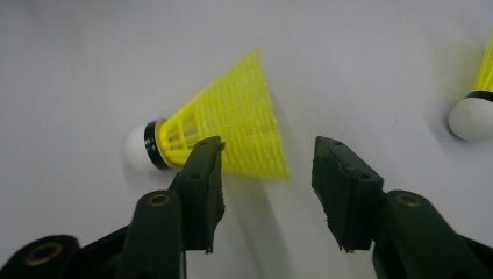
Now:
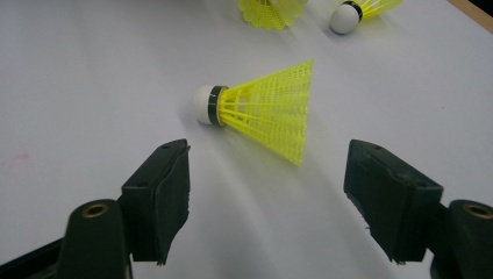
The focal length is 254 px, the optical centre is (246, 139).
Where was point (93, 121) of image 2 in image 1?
out of view
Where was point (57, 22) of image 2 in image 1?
[21, 148]
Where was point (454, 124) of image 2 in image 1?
out of view
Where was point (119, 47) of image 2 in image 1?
[110, 197]
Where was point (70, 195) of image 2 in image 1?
out of view
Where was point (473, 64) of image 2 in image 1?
out of view
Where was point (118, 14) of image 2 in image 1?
[109, 120]
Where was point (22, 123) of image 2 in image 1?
out of view
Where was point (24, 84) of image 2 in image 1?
out of view
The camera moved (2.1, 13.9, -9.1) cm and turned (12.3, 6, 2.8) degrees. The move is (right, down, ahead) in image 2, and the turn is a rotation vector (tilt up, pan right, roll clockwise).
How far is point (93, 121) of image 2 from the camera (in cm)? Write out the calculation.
In image 1: out of view, so can't triangulate
Estimated depth ≈ 16.9 cm
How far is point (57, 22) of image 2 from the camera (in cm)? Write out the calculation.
In image 1: (21, 148)
Lens distortion: small
With the camera's turn undone = (21, 148) rotated by (-12.3, -6, -2.8) degrees = (-40, 222)
Parallax in y = 222 − 22 = 200 px
Pixels from centre = 222 − 139 = 83 px
Depth = (focal length × move down − pixels from centre × move ahead) ÷ parallax = (254 × 13.9 − 83 × (-9.1)) ÷ 200 = (3530.6 − (-755.3)) ÷ 200 = 4285.9 ÷ 200 = 21.4 cm
